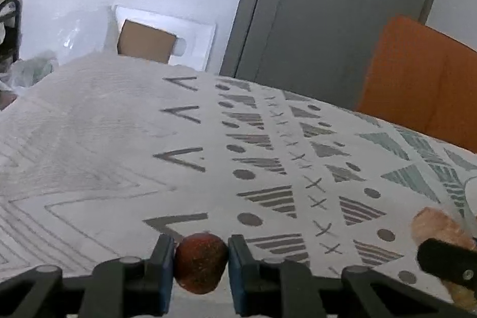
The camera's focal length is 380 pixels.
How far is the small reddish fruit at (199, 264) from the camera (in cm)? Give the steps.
Real span ≈ 2.3 cm
Endpoints: (193, 293), (206, 232)
Span in the image = √((206 - 193)² + (293 - 232)²) = 62 px
Depth = focal length × real span / span in the image = 380 × 2.3 / 62 = 14.1 cm
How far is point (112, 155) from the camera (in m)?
0.30
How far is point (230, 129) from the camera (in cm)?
38.5
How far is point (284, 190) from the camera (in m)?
0.31
